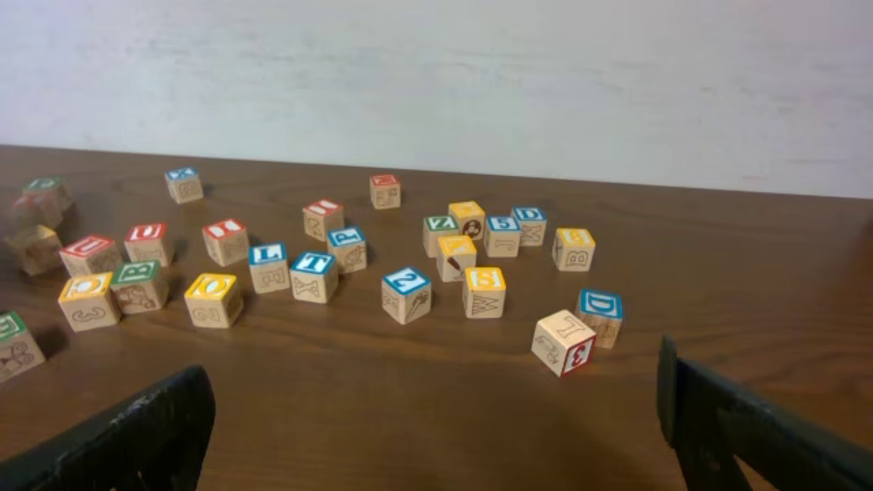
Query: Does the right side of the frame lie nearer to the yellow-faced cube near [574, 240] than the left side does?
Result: yes
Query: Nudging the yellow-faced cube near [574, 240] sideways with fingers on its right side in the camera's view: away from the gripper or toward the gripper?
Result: toward the gripper
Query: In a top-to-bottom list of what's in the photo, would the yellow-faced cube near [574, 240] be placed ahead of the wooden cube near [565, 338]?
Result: yes
